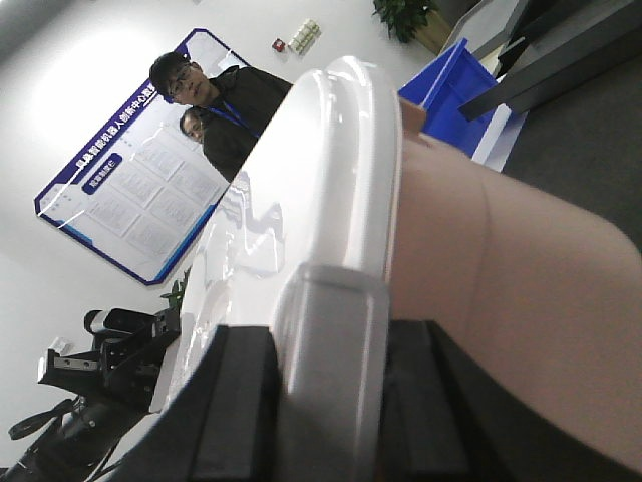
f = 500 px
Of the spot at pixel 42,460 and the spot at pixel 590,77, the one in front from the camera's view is the spot at pixel 42,460.
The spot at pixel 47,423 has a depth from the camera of 0.474 meters.
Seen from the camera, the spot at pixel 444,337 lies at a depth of 0.099 meters.
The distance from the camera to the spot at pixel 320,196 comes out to 0.114 meters.
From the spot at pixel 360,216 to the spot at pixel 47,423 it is 0.491 meters.
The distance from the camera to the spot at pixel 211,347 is 0.098 meters.
